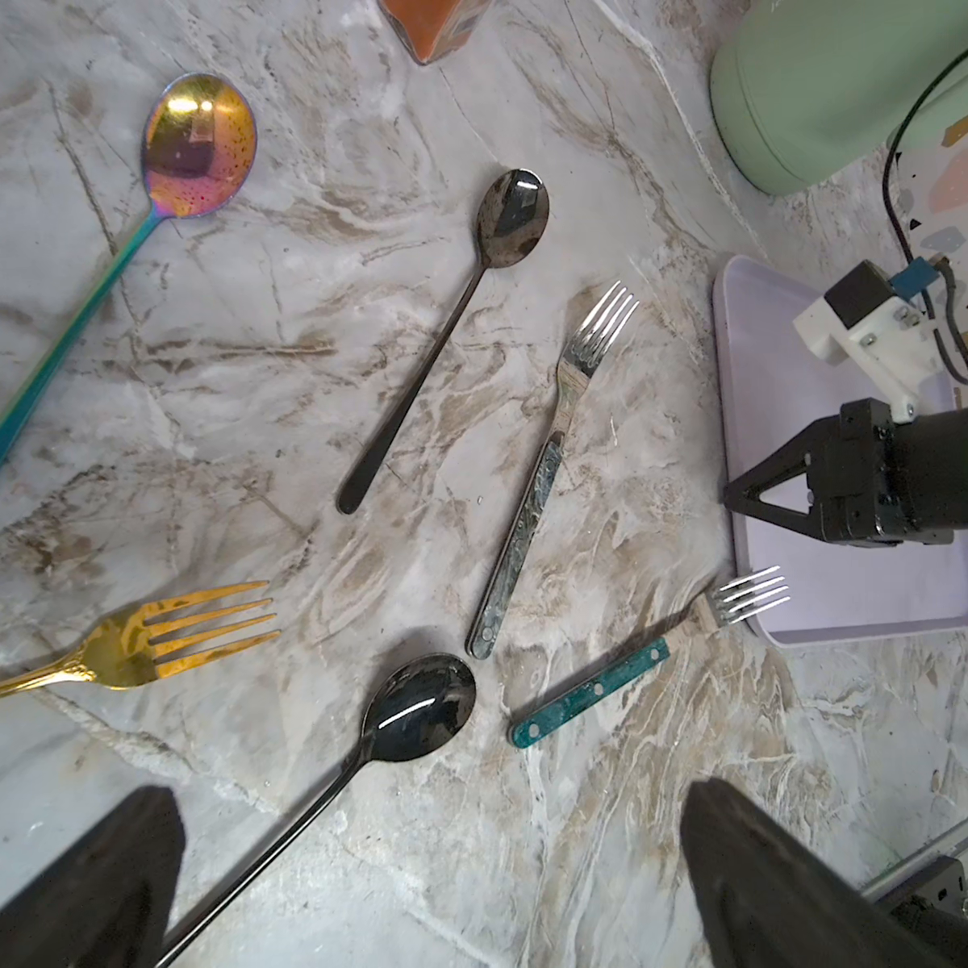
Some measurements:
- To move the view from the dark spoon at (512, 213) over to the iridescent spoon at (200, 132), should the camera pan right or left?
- Left
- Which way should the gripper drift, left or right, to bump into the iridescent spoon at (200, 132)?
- Left
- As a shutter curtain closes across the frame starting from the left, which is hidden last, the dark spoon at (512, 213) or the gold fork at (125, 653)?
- The dark spoon
